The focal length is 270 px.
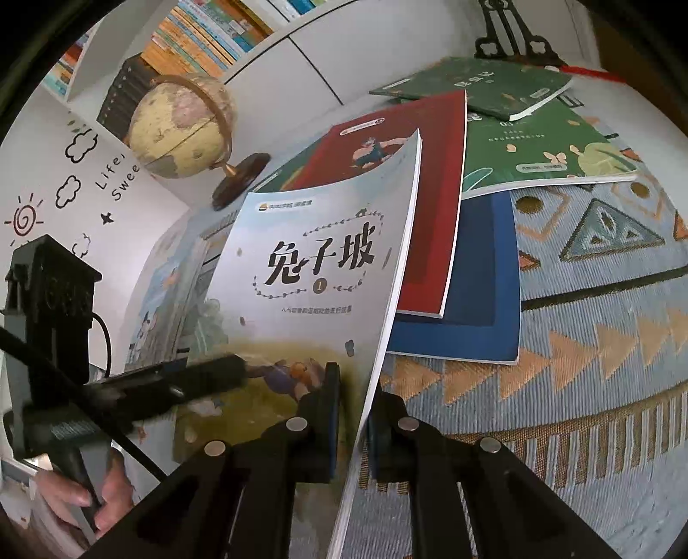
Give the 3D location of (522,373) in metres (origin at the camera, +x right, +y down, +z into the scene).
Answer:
(0.079, 0.031, 0.098)

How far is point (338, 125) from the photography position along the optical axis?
26.7 cm

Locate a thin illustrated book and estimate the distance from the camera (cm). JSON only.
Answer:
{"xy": [168, 293], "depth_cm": 31.1}

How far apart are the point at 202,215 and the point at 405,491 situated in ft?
1.864

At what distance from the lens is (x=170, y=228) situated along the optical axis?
675 mm

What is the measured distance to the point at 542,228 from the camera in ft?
0.383

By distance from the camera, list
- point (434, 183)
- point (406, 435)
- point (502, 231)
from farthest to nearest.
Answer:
point (434, 183), point (502, 231), point (406, 435)

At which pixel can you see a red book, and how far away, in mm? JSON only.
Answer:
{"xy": [434, 206], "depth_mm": 136}

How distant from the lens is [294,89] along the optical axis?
349 mm

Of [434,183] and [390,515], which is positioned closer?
[390,515]

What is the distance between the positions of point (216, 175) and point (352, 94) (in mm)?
369

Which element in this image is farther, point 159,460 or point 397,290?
point 159,460

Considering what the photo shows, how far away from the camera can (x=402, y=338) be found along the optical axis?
130 mm

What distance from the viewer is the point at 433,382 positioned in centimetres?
11.9

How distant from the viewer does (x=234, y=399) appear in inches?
5.98

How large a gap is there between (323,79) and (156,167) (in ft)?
1.021

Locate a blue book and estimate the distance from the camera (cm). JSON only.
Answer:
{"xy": [473, 310], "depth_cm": 11.5}

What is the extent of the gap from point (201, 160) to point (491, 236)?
40.6cm

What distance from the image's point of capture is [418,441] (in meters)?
0.069

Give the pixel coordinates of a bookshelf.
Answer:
(206, 38)

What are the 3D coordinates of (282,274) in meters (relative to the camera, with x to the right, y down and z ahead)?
(-0.044, -0.020, 0.175)

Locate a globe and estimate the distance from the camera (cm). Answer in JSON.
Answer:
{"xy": [180, 125], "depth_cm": 24.7}
